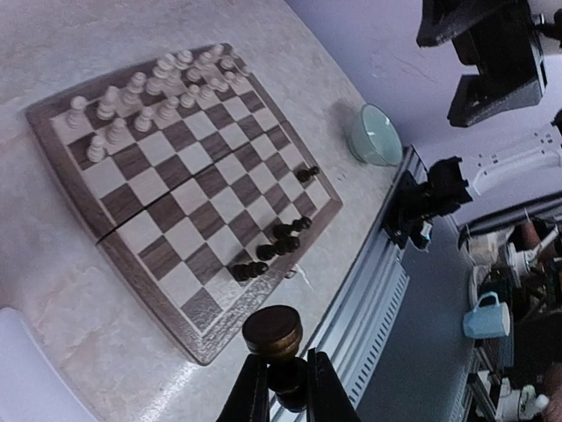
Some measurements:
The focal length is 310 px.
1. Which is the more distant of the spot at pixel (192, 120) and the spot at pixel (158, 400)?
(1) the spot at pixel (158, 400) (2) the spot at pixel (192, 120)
2
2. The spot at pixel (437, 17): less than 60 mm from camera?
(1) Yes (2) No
2
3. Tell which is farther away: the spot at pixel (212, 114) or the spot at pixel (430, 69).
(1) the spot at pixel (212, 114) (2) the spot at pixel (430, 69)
2
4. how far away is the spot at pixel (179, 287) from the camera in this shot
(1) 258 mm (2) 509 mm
1
